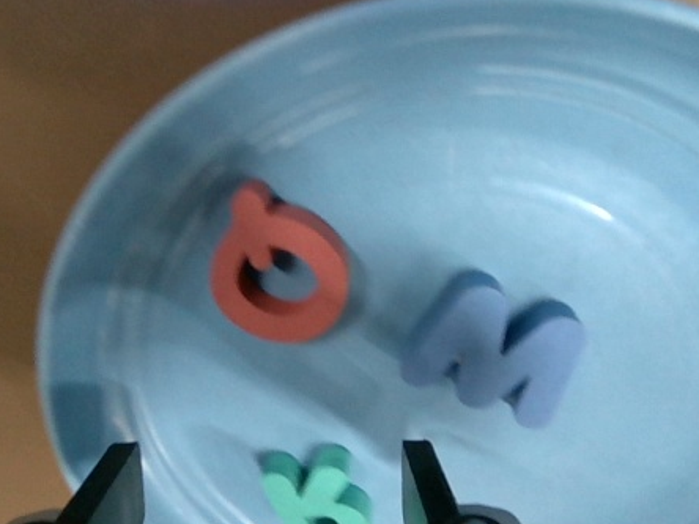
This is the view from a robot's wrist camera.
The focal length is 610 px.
Tell me which of the surface at x=501, y=490 and the blue plate at x=687, y=145 is more distant from the lens.
The surface at x=501, y=490.
How far is the surface at x=224, y=216 from the blue plate at x=687, y=145, in inches?
3.8 in.
Depth of the surface at x=8, y=269 from the viewer, in inches?
6.1 in.
Which one is farther, camera-wise: the surface at x=224, y=216 or the surface at x=14, y=515?
The surface at x=14, y=515.
Tell me the distance from the viewpoint to the surface at x=214, y=446. In inches, please.
6.7 in.
